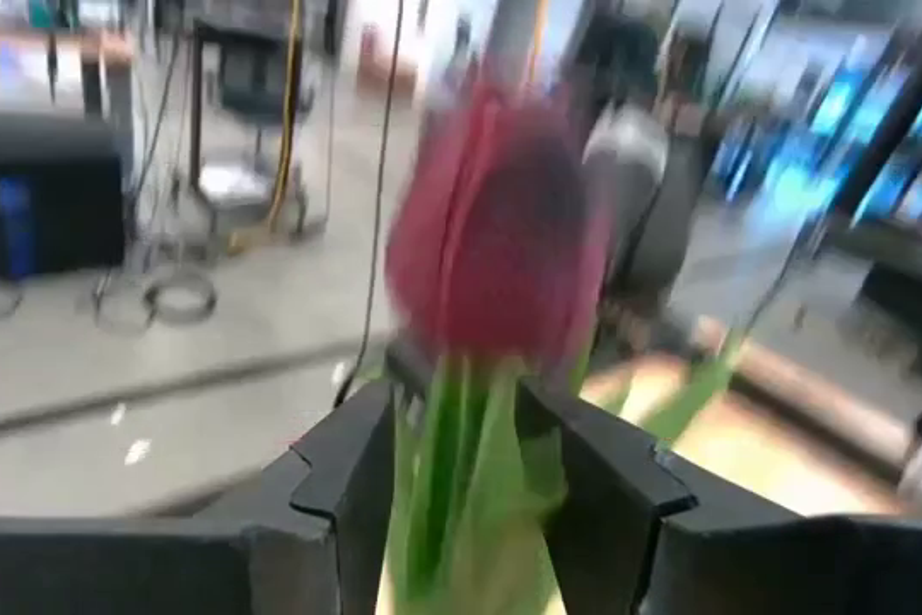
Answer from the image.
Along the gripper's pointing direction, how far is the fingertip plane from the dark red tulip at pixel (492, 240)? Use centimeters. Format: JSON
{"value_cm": 0.8}
